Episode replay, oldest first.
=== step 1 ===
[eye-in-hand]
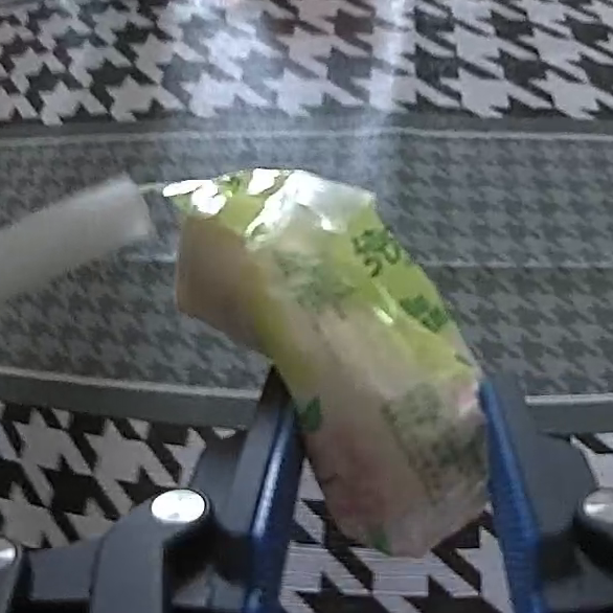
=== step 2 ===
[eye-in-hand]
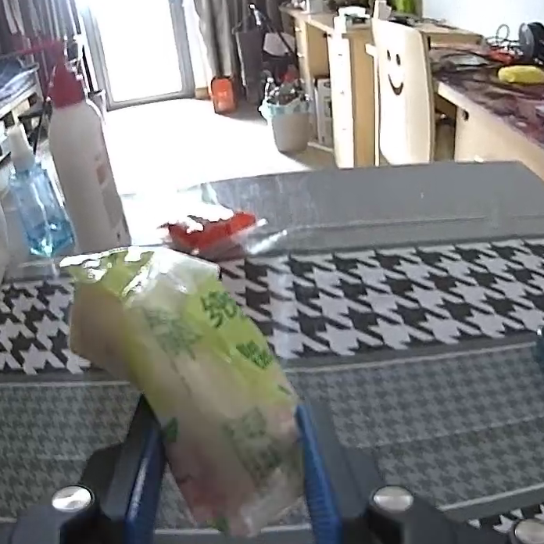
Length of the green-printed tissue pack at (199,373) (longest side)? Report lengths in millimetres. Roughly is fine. ~80 mm.
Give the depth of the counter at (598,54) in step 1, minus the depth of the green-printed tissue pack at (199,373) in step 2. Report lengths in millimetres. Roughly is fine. 156 mm.
